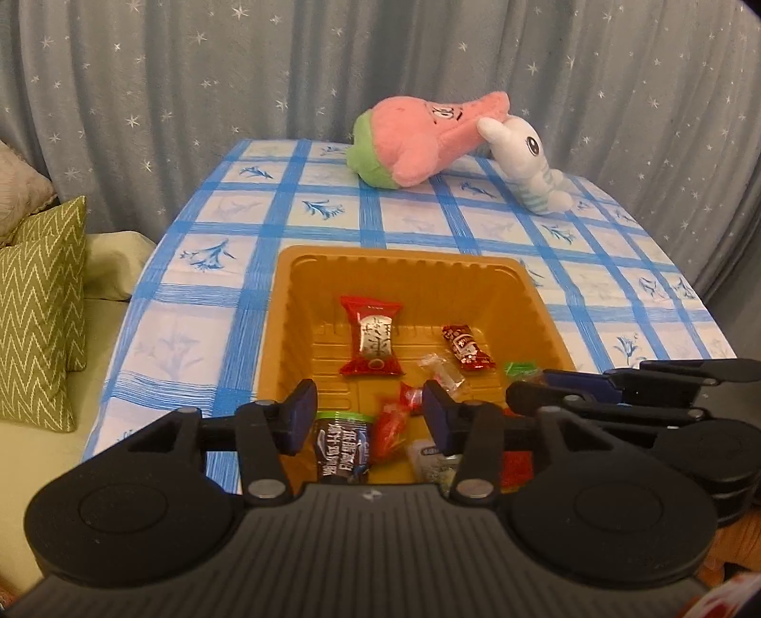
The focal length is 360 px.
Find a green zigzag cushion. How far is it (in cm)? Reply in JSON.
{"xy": [70, 224], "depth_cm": 54.8}
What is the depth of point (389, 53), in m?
0.60
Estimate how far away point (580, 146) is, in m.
0.71
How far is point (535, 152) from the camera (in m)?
0.43
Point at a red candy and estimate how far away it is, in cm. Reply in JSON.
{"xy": [371, 316], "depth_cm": 27.5}
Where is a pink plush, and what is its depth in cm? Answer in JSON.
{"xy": [418, 136], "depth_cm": 43.0}
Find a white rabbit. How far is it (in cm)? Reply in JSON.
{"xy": [513, 140], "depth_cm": 42.3}
